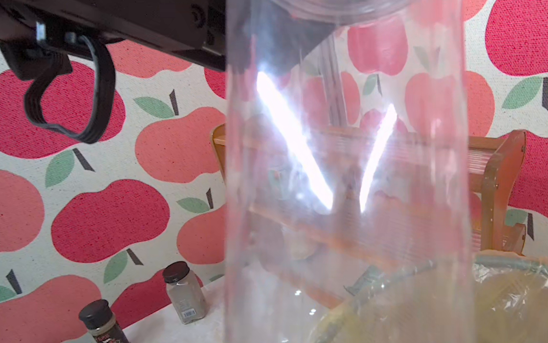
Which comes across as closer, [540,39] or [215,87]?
[540,39]

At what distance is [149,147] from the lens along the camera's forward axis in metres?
0.699

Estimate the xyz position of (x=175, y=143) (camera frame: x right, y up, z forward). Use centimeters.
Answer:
(-18.8, 5.1, 71.8)

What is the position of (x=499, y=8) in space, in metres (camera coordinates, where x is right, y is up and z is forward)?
(0.324, 0.220, 0.414)

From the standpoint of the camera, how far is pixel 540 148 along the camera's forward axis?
1.340 ft

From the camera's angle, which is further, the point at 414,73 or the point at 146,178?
the point at 146,178

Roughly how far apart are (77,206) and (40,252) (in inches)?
3.74

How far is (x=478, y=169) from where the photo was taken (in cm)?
26.9

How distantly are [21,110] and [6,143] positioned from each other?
55 mm

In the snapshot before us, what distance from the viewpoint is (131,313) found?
76.1 centimetres

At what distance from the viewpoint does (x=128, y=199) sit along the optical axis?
70.7cm

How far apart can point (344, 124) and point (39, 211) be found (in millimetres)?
714

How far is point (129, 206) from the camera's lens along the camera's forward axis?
27.98 inches

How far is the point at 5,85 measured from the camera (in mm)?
605

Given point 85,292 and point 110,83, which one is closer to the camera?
point 110,83

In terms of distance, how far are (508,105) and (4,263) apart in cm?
87.5

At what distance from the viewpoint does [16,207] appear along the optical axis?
2.128ft

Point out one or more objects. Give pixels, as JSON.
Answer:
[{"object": "tall clear plastic jar", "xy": [346, 209]}]
